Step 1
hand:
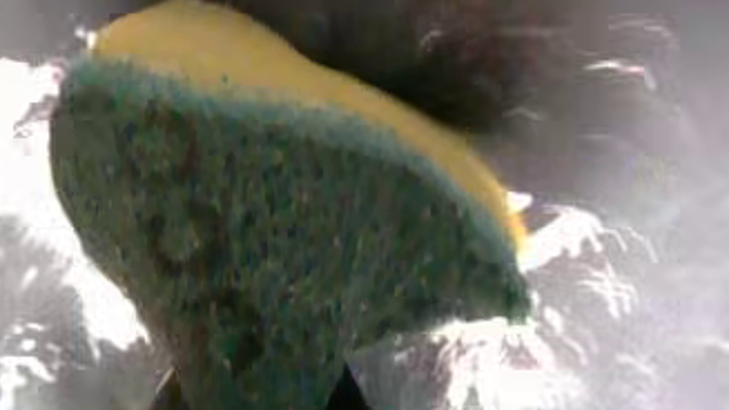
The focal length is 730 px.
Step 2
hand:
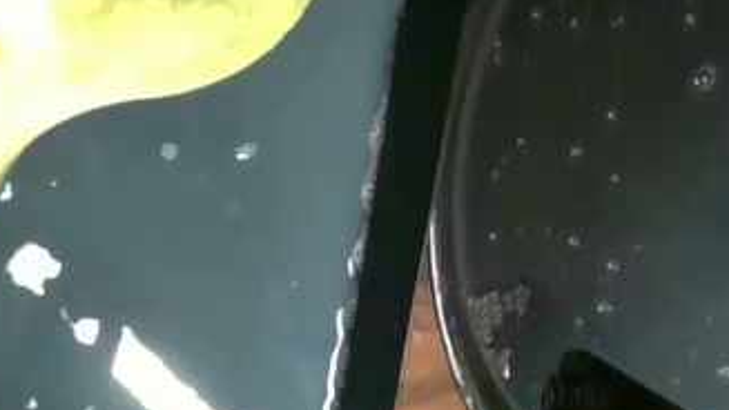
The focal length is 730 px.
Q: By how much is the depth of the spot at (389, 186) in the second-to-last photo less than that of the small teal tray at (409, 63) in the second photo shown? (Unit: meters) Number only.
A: 0.154
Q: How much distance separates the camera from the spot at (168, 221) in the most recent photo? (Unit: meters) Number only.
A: 0.235
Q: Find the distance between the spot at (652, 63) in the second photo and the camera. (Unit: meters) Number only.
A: 0.259
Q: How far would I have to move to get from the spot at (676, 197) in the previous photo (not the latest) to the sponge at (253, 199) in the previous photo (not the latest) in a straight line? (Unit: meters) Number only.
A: 0.062
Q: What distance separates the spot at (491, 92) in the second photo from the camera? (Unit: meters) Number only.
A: 0.246
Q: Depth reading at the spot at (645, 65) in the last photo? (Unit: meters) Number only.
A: 0.259
